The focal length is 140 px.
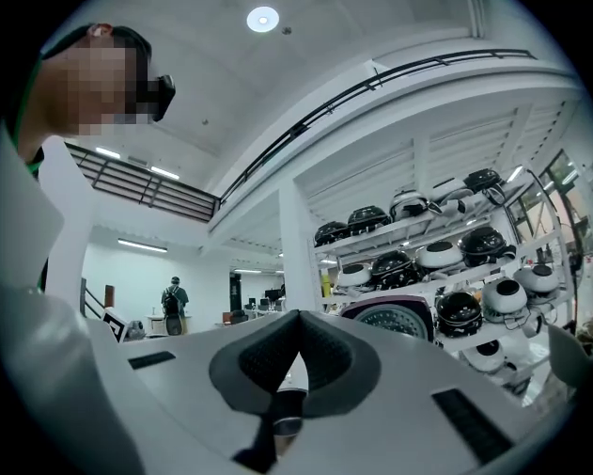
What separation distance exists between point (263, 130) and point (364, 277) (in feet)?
13.049

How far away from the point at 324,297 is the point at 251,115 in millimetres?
4323

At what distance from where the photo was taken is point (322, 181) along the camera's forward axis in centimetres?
192.7

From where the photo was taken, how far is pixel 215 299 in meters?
3.754

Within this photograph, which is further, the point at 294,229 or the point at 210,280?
the point at 210,280

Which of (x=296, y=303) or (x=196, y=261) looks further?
(x=196, y=261)

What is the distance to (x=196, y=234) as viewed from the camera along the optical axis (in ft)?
9.543

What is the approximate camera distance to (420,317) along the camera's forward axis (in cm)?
26.6

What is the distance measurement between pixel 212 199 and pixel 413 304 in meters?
4.168

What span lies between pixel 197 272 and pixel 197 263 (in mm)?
252

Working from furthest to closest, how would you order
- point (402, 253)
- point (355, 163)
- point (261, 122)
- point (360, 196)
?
point (261, 122) → point (360, 196) → point (355, 163) → point (402, 253)

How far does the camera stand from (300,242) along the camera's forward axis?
4.027 feet

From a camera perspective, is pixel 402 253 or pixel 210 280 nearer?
pixel 402 253

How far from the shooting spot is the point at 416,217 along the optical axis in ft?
2.513

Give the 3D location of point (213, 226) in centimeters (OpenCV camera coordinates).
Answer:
(-176.4, -25.0, 279.8)

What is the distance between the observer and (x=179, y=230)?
8.837 feet

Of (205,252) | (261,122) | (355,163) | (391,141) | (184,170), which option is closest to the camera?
(391,141)

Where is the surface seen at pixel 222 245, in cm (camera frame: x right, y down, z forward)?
(-180.3, 17.4, 323.2)

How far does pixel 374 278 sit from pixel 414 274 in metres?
0.293

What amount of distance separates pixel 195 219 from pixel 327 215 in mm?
2966

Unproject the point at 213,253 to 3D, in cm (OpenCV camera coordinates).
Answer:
(-266.4, 49.9, 420.1)

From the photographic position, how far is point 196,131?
3228 mm

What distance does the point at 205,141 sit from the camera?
3620 millimetres
